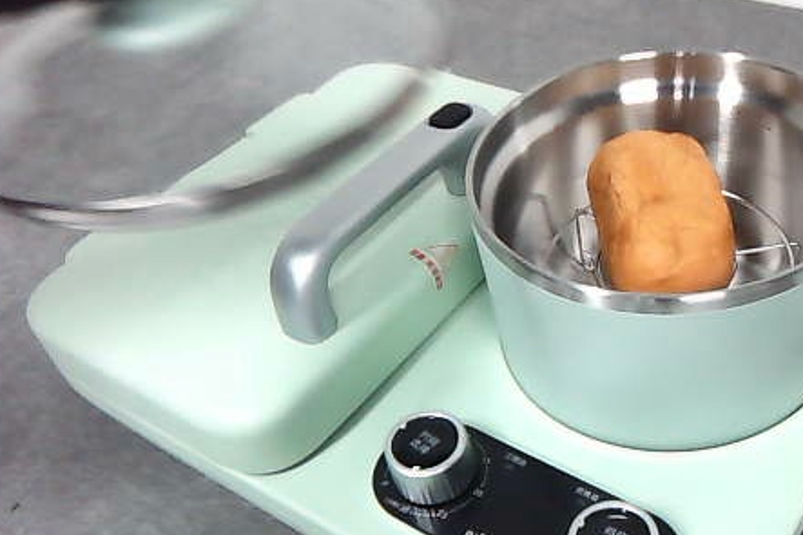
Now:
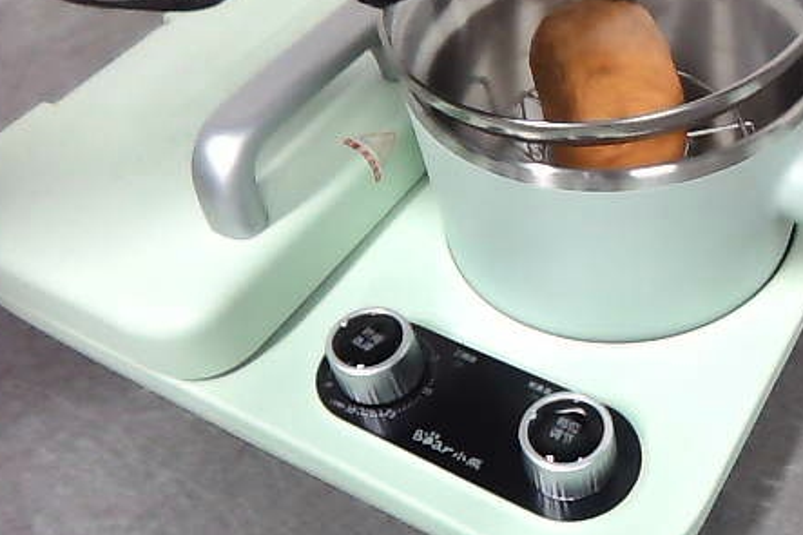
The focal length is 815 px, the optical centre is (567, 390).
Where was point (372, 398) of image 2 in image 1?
[425, 498]
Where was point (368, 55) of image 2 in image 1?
[437, 173]
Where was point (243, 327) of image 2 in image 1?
[307, 425]
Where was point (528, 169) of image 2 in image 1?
[582, 290]
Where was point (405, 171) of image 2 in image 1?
[464, 278]
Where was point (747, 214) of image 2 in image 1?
[792, 333]
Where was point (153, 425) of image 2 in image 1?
[212, 512]
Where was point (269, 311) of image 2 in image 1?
[331, 410]
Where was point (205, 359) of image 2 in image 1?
[269, 456]
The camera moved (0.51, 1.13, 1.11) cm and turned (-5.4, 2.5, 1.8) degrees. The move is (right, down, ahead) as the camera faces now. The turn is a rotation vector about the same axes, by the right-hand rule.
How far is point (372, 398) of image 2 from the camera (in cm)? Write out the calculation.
In image 1: (425, 498)
Lens distortion: small
Without the rotation = (425, 498) rotated by (5.4, -2.5, -1.8) degrees = (392, 426)
Parallax in y = 426 - 398 = 28 px
Pixels from centre = 426 - 390 = 36 px
Depth = (focal length * move down - pixels from centre * move ahead) / parallax = (815 * 1.13 - 36 * 1.11) / 28 = (920.95 - 39.96) / 28 = 880.99 / 28 = 31.5 cm
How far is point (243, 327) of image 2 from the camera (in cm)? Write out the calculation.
In image 1: (307, 425)
Lens distortion: small
Without the rotation = (307, 425) rotated by (5.4, -2.5, -1.8) degrees = (267, 357)
Parallax in y = 357 - 327 = 30 px
Pixels from centre = 357 - 390 = -33 px
Depth = (focal length * move down - pixels from centre * move ahead) / parallax = (815 * 1.13 - (-33) * 1.11) / 30 = (920.95 - (-36.63)) / 30 = 957.58 / 30 = 31.9 cm
